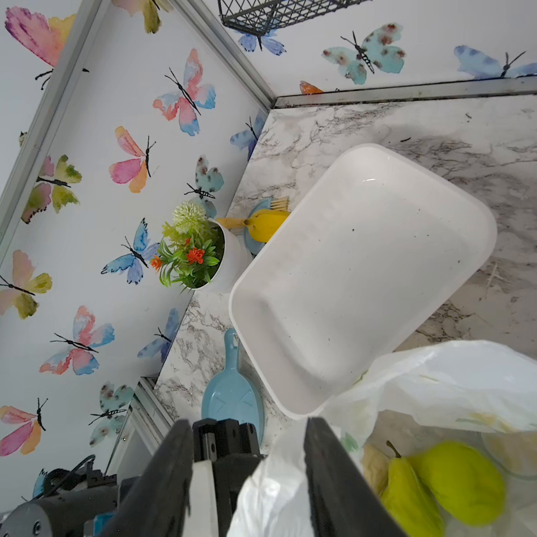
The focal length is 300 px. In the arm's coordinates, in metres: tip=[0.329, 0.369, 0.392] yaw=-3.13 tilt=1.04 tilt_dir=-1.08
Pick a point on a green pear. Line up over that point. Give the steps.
Green pear: pixel (457, 472)
Spot straight below the gripper: (436, 416)
Gap right in the image ≈ 0.016 m
Gap up in the image ≈ -0.046 m
Image right, in the arm's axes = (cos(yaw), sin(yaw)) = (cos(-3.13), sin(-3.13)) = (-1.000, -0.012)
Image up, in the arm's axes = (-sin(yaw), cos(yaw)) = (0.012, -1.000)
Move = gap right * image right + gap up * image up = 0.016 * (-1.000, -0.012) + (-0.046) * (0.012, -1.000) = (-0.017, 0.046) m
New position = tip + move = (0.329, 0.369) + (-0.017, 0.046) = (0.312, 0.415) m
Distance to move = sqrt((-0.017)^2 + 0.046^2) = 0.049 m
Lined up already (within 0.02 m)? 0.049 >= 0.02, so no
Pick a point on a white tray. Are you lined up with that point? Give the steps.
White tray: pixel (385, 237)
Spot straight below the gripper: (436, 416)
Gap right in the image ≈ -0.015 m
Gap up in the image ≈ 0.233 m
Image right, in the arm's axes = (cos(yaw), sin(yaw)) = (cos(-3.13), sin(-3.13)) = (-1.000, -0.012)
Image up, in the arm's axes = (-sin(yaw), cos(yaw)) = (0.012, -1.000)
Move = gap right * image right + gap up * image up = -0.015 * (-1.000, -0.012) + 0.233 * (0.012, -1.000) = (0.018, -0.233) m
New position = tip + move = (0.329, 0.369) + (0.018, -0.233) = (0.347, 0.136) m
Distance to move = sqrt(0.018^2 + (-0.233)^2) = 0.234 m
Lined up (within 0.02 m)? 0.234 >= 0.02, so no
